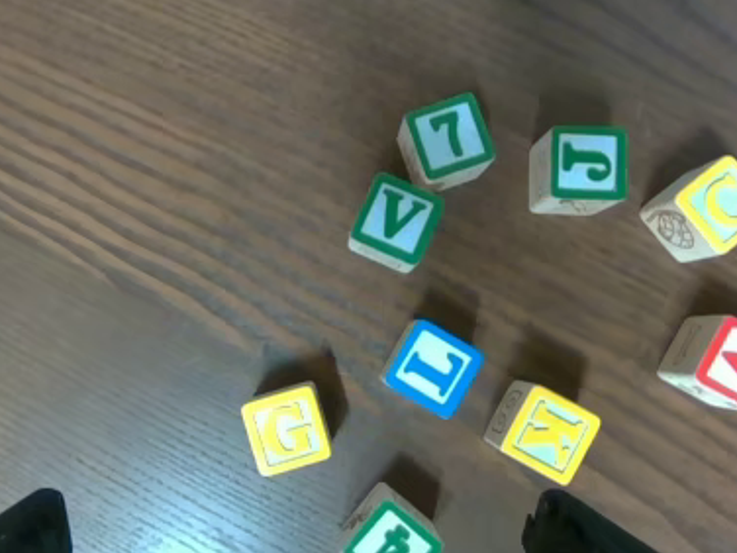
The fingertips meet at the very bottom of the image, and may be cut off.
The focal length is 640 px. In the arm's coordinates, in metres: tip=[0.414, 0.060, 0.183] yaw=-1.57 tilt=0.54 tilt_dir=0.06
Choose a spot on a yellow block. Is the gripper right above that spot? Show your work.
Yellow block: pixel (285, 426)
Going straight down, the gripper lands at: (303, 421)
Error right in the picture ≈ -0.007 m
Error up in the picture ≈ -0.003 m
Picture right, in the arm's axes = (cos(yaw), sin(yaw)) = (cos(-1.57), sin(-1.57)) = (0.001, -1.000)
Picture up, in the arm's axes = (-sin(yaw), cos(yaw)) = (1.000, 0.001)
Move = error right × picture right + error up × picture up = -0.007 × (0.001, -1.000) + (-0.003) × (1.000, 0.001) = (-0.003, 0.007) m
Target = tip + move = (0.414, 0.060) + (-0.003, 0.007) = (0.411, 0.067) m
Distance to move = √((-0.003)² + 0.007²) = 0.008 m
Lined up (within 0.02 m)? 0.008 < 0.02, so yes
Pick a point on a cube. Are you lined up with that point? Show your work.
Cube: pixel (442, 136)
Going straight down, the gripper lands at: (303, 421)
Error right in the picture ≈ 0.055 m
Error up in the picture ≈ 0.115 m
Picture right, in the arm's axes = (cos(yaw), sin(yaw)) = (cos(-1.57), sin(-1.57)) = (0.001, -1.000)
Picture up, in the arm's axes = (-sin(yaw), cos(yaw)) = (1.000, 0.001)
Move = error right × picture right + error up × picture up = 0.055 × (0.001, -1.000) + 0.115 × (1.000, 0.001) = (0.115, -0.055) m
Target = tip + move = (0.414, 0.060) + (0.115, -0.055) = (0.529, 0.005) m
Distance to move = √(0.115² + (-0.055)²) = 0.127 m
Lined up (within 0.02 m)? 0.127 ≥ 0.02, so no
